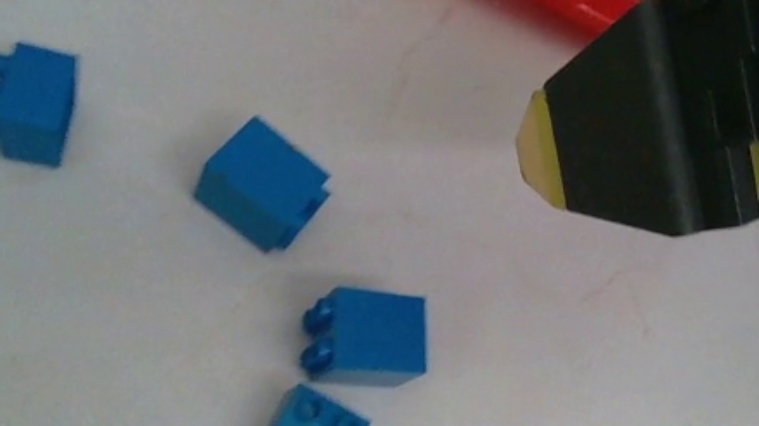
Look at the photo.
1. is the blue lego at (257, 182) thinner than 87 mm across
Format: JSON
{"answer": true}
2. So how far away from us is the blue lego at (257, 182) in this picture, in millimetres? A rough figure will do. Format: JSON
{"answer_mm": 260}
